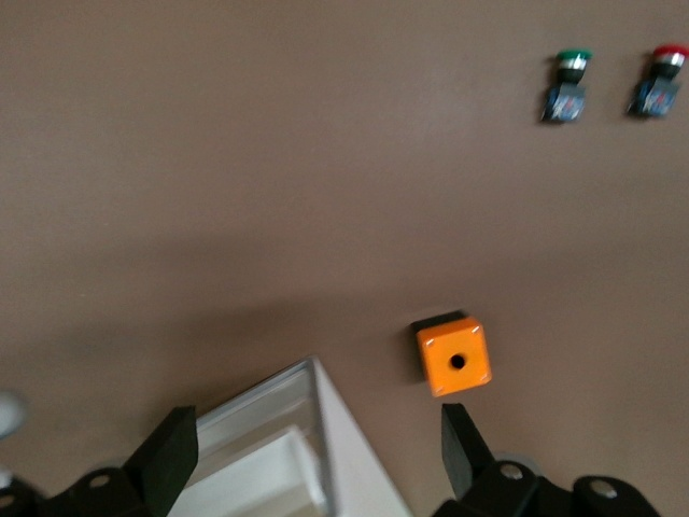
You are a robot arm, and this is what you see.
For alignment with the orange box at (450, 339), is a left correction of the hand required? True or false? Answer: false
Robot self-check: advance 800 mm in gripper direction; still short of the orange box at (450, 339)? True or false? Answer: false
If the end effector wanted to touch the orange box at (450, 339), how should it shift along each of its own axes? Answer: 138 mm to the right / 74 mm down / 328 mm forward
